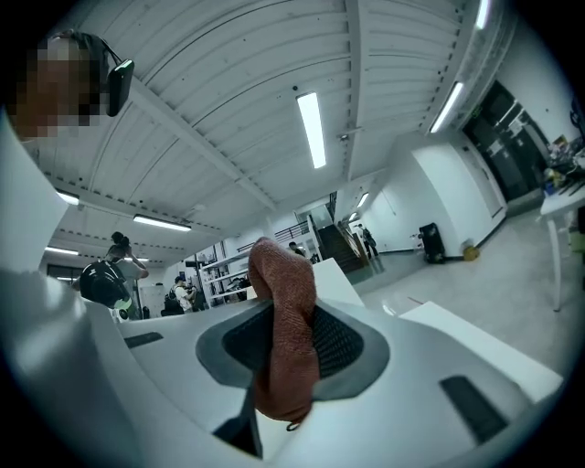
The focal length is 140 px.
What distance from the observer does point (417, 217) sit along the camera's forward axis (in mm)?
2610

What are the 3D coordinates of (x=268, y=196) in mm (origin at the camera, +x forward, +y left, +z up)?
(3206, 589, 779)

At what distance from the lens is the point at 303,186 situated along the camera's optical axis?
3293mm

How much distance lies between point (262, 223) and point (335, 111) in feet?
9.600

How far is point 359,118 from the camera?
154.0 centimetres

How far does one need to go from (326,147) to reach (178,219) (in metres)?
3.500

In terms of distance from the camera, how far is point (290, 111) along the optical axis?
1450mm

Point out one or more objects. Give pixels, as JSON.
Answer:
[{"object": "shade", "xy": [292, 334]}]

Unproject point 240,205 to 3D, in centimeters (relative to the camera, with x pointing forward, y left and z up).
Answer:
(317.6, 125.4, 56.7)

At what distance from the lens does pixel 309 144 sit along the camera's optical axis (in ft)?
5.224

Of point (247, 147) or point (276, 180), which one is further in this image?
point (276, 180)

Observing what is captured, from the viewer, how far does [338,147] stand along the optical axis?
7.588ft

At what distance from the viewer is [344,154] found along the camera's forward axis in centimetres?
253.4

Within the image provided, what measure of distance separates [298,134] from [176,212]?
112.12 inches

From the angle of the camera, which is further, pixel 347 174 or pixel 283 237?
pixel 283 237

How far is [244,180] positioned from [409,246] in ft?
14.660

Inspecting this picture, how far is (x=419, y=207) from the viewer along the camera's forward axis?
2.453 m
